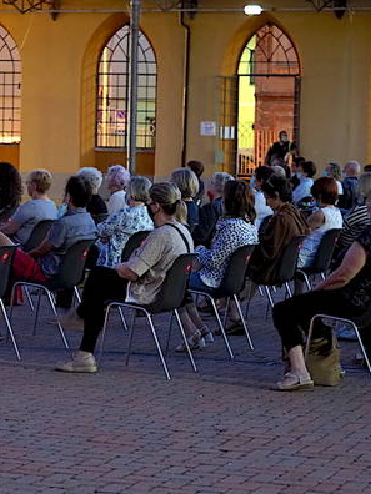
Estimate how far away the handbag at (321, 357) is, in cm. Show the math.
Opposite edges: (321, 335), (327, 386)
Real size ≈ 33.0 cm
Size in the image = √((327 − 321)² + (386 − 335)²) = 51 px
Focal length ≈ 1510 px
Distance = focal length × real size ÷ size in the image = 1510 × 33.0 ÷ 51 = 977.1 cm
